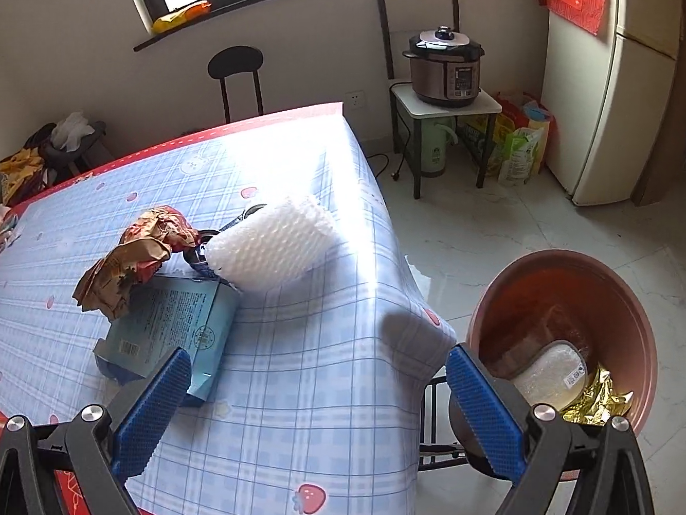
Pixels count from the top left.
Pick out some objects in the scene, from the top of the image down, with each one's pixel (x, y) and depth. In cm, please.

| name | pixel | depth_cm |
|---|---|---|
| black chair | [231, 61] | 99.9 |
| electric pressure cooker | [445, 64] | 86.2 |
| green kettle | [437, 133] | 123.1 |
| crumpled brown paper bag | [161, 231] | 31.0 |
| white bubble wrap | [274, 246] | 28.1 |
| blue cardboard box | [166, 313] | 30.2 |
| clear plastic container | [557, 376] | 28.3 |

